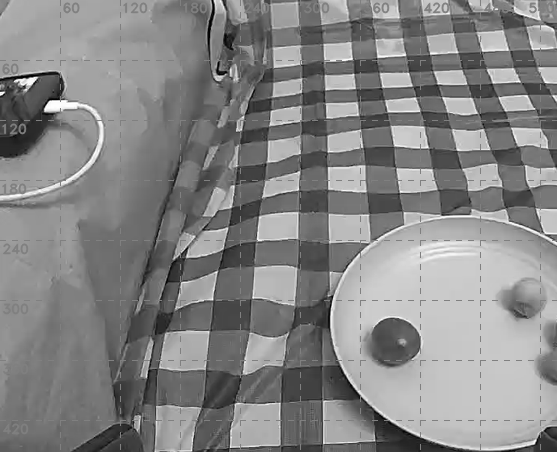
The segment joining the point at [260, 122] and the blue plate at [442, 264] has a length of 0.25 m.
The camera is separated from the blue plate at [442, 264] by 0.43 m.
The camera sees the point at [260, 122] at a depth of 0.60 m.
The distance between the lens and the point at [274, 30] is 0.69 m.
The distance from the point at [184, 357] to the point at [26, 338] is 0.13 m.
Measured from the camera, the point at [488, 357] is 0.37 m away.
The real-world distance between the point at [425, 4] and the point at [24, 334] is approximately 0.57 m.
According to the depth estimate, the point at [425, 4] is 0.66 m from the camera.
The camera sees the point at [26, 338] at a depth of 0.29 m.
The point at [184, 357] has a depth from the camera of 0.39 m.
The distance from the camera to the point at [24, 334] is 0.29 m.
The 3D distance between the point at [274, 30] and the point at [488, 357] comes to 0.47 m.
